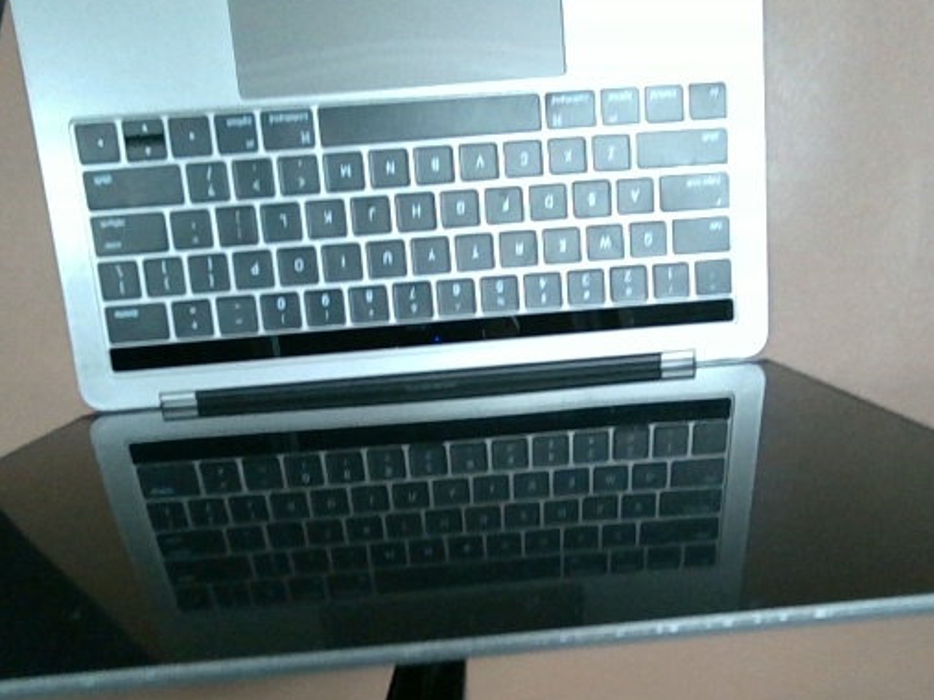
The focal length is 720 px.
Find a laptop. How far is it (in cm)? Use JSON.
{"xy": [334, 188], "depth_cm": 29.7}
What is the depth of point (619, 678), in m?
0.35
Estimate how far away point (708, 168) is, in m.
0.31
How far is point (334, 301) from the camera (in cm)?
30.5
